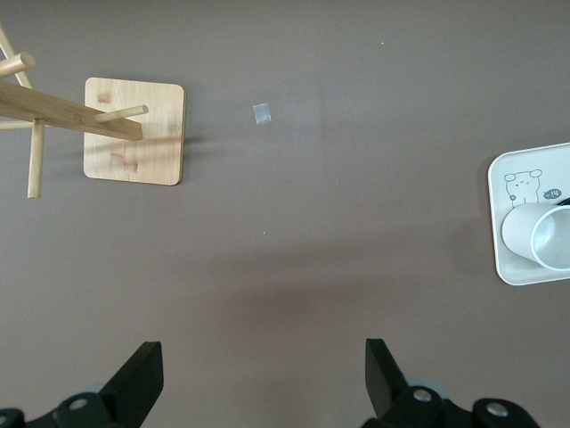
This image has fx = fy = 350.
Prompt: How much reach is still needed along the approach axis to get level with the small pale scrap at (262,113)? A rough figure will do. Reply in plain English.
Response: The small pale scrap at (262,113) lies ahead of the gripper tips, along the gripper axis, by 0.40m.

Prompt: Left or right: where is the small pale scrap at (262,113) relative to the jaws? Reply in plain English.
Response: Measured against the claw, the small pale scrap at (262,113) lies left.

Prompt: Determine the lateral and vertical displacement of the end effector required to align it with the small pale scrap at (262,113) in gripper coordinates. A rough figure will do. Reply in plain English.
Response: The alignment correction needed for the small pale scrap at (262,113) in the tool frame is 0.03m to the left and 0.19m up.

